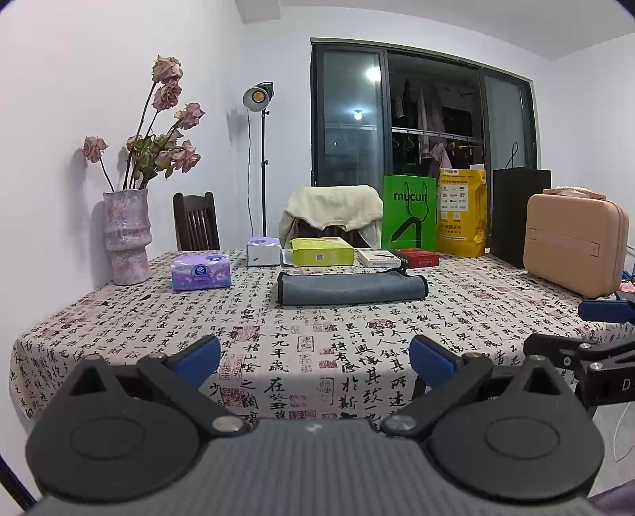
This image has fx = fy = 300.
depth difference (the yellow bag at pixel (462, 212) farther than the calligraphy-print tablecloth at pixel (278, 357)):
0.569 m
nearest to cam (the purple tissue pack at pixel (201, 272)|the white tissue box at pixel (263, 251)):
the purple tissue pack
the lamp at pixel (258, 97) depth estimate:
1.835 m
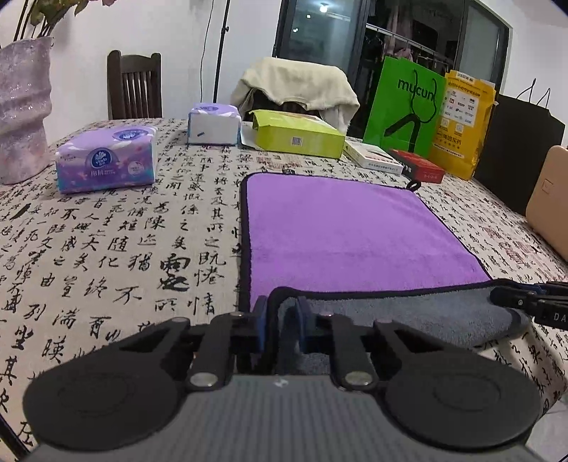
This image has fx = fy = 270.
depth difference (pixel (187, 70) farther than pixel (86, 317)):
1.268 m
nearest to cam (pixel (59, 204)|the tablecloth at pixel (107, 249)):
the tablecloth at pixel (107, 249)
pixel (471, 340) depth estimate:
0.153 m
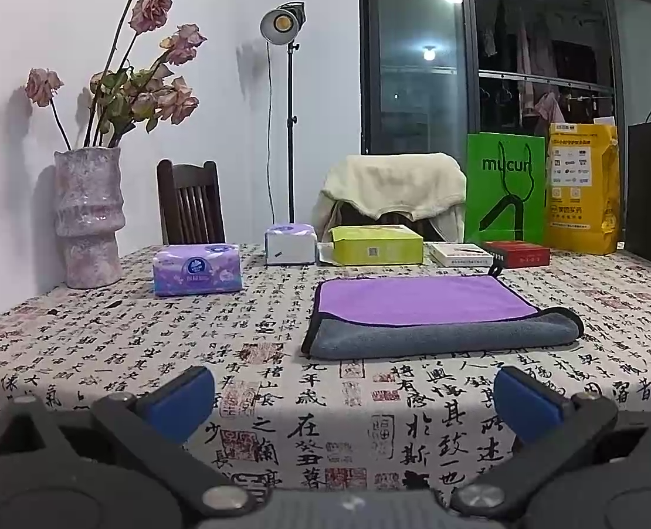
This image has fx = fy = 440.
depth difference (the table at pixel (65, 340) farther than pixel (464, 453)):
0.134 m
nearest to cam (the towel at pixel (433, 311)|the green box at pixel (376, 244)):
the towel
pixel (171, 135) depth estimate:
1.276 m
